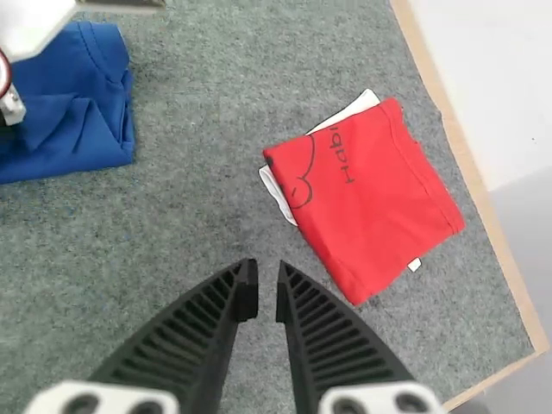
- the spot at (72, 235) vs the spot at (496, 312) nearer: spot at (72, 235)
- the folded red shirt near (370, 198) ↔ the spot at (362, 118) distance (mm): 83
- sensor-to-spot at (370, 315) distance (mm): 345
